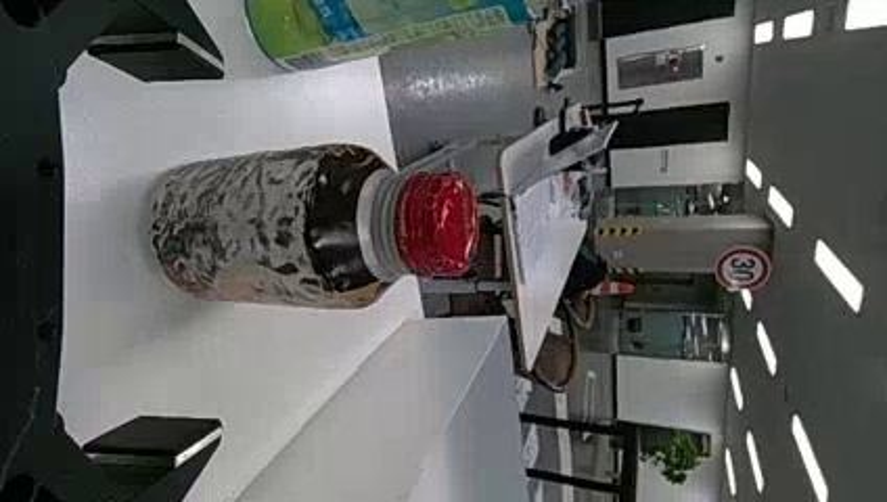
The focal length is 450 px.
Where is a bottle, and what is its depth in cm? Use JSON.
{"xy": [293, 226], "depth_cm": 15.0}
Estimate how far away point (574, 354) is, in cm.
166.7
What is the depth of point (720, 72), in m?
9.111
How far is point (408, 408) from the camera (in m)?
0.276
